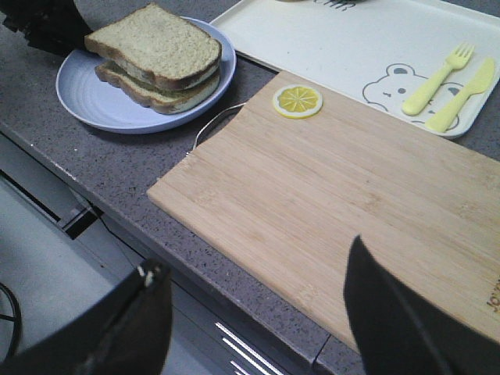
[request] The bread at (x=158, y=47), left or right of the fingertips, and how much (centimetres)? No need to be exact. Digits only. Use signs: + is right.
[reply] -11
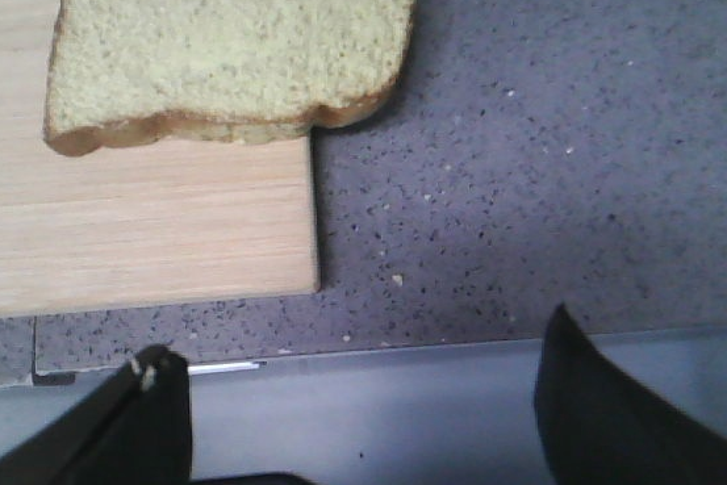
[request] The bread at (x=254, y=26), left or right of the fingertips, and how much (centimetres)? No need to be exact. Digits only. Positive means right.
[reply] -4
